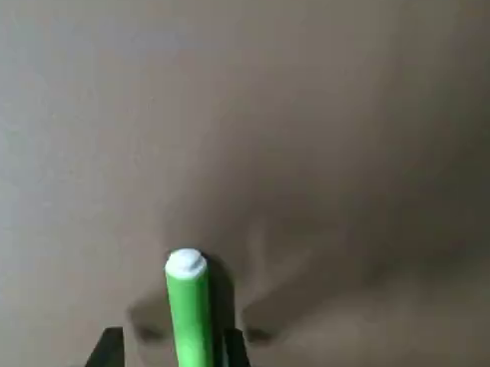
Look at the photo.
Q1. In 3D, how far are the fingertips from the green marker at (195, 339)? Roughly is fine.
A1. About 1 centimeter

